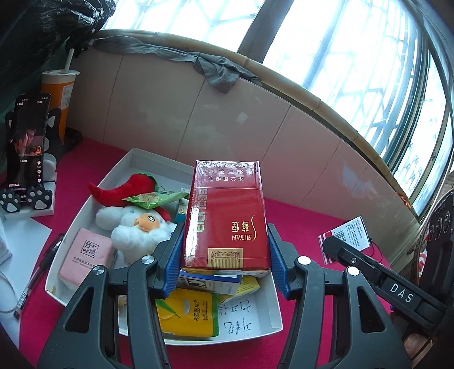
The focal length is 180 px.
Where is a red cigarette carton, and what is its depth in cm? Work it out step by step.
Location: (225, 215)
Edge pixels: (186, 215), (265, 216)
Size in the image = sqrt((265 - 186)^2 + (216 - 215)^2) = 79 px
Real size: about 5.0 cm
Distance = focal length * real size / size in the image = 180 * 5.0 / 79 = 11.4 cm
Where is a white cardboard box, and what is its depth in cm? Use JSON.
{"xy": [147, 158], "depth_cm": 32.9}
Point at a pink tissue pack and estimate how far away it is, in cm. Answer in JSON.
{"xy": [84, 252], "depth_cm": 13.1}
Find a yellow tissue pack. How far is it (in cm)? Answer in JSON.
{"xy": [190, 315], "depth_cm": 13.5}
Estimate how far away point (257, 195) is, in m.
0.117
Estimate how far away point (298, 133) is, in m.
0.392
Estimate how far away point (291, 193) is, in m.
0.486
